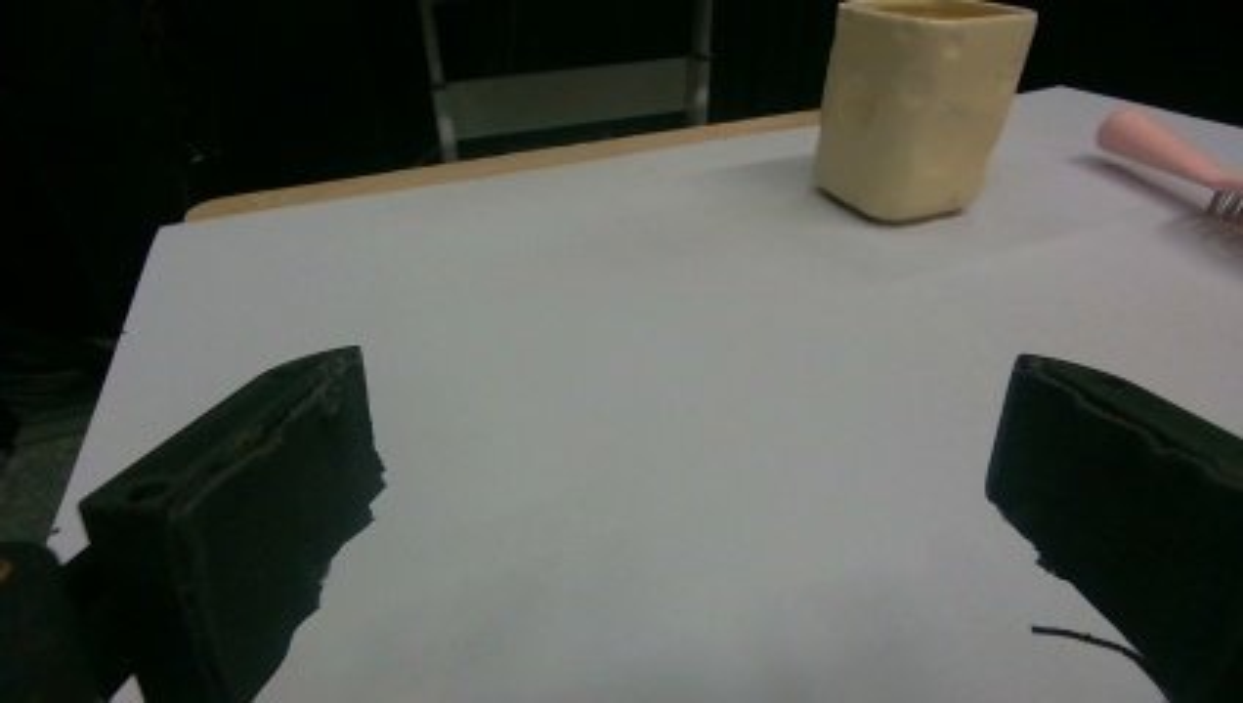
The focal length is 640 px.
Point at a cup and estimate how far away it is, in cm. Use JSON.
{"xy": [921, 103], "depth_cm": 33.2}
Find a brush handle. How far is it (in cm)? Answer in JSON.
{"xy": [1165, 144], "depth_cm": 40.2}
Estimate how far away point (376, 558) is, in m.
0.193
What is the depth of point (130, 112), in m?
1.131
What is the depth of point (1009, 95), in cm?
34.9
